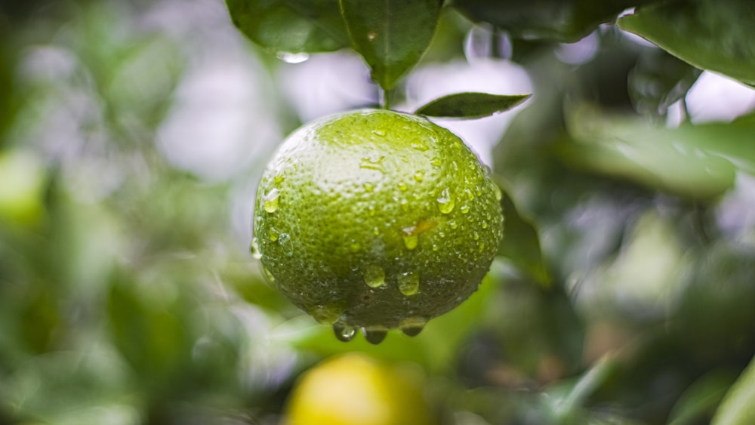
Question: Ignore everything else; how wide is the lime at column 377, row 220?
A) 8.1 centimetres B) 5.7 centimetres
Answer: B

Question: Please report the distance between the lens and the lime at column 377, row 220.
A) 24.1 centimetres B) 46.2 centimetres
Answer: A

